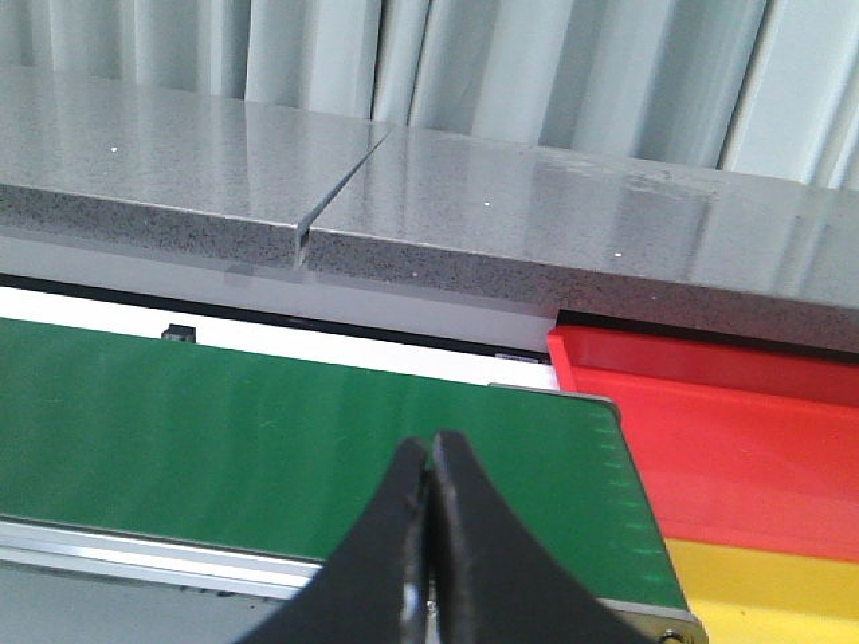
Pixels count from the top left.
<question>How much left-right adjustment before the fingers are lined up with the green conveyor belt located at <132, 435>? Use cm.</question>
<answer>Looks like 14.0 cm to the left.</answer>
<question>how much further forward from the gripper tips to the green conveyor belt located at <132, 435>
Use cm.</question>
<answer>Estimated 16.8 cm.</answer>
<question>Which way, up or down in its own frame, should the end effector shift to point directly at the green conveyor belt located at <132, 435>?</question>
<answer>It's down.</answer>
